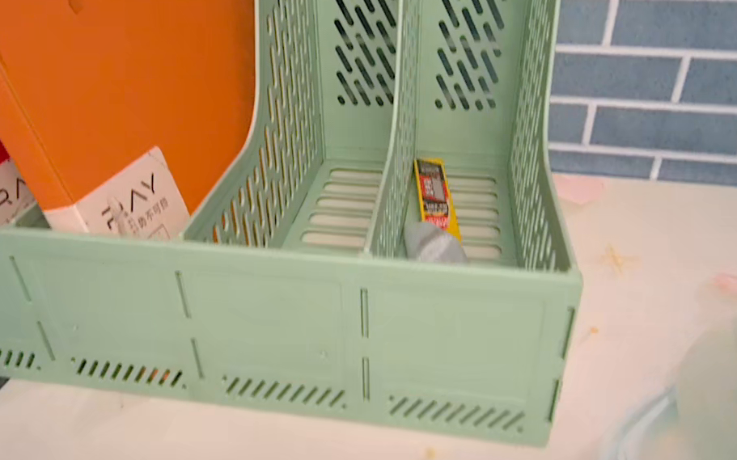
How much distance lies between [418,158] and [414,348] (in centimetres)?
24.2

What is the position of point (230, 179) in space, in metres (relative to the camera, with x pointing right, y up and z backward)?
(-0.073, 0.025, -0.287)

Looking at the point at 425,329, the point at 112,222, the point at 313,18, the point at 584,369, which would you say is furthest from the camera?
the point at 313,18

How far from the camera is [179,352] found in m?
0.26

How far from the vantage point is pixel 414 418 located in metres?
0.25

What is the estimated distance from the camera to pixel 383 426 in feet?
0.86

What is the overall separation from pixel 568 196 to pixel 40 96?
1.177 feet

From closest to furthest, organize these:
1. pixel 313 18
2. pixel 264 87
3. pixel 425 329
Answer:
pixel 425 329 < pixel 264 87 < pixel 313 18

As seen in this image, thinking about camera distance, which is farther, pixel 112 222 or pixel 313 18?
pixel 313 18

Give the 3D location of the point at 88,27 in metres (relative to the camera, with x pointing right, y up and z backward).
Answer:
(-0.125, 0.084, -0.239)

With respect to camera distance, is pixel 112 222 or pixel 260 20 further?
pixel 260 20

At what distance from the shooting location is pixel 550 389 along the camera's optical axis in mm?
230

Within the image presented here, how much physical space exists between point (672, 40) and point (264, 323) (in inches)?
15.08

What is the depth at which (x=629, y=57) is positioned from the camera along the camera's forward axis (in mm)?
437

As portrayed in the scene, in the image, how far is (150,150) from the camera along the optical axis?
0.901 ft

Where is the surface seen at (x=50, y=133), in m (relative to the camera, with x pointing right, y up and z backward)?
(-0.131, 0.037, -0.221)

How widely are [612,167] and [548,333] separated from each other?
321mm

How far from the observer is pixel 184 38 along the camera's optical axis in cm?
30.2

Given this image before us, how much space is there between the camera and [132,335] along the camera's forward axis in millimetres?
255

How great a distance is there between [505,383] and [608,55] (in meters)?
0.31

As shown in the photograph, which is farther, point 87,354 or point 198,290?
point 87,354

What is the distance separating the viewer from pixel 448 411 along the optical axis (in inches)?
9.74

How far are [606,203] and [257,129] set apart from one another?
271 millimetres
